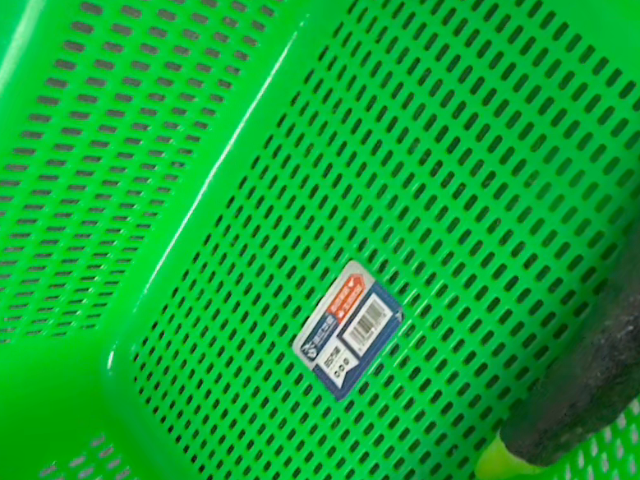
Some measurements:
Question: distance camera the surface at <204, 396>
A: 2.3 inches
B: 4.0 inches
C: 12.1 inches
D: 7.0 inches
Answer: C

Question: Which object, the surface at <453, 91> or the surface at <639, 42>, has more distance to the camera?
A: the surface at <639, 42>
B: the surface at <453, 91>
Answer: B

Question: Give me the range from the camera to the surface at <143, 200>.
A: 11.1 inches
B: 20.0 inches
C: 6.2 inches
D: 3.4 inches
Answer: A

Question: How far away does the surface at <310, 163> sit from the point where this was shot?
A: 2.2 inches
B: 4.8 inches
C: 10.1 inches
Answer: C

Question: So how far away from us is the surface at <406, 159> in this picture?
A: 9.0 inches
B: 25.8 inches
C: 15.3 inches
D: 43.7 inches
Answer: A

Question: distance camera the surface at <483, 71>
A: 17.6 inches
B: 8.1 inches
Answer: B

